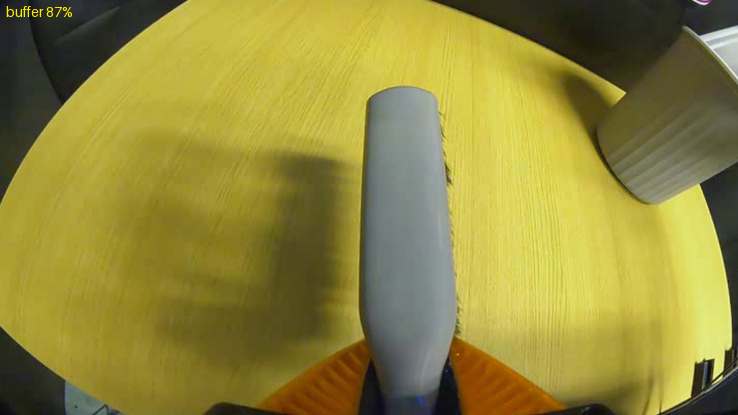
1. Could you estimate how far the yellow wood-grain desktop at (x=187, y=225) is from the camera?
23.7 cm
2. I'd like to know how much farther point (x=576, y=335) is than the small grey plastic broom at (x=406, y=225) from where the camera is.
13.1 cm
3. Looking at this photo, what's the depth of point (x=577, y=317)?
26.0 cm
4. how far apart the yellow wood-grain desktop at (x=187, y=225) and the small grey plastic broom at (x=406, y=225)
20.0 cm
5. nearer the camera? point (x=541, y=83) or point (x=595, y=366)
point (x=595, y=366)
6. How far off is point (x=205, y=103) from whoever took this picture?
29.5 cm
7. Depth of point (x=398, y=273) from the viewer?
11.3 cm
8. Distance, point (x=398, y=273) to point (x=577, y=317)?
26.1 cm
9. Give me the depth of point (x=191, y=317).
20.4 cm
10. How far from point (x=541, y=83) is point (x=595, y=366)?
47.0 cm
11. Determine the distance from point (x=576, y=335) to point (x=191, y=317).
33.3 cm
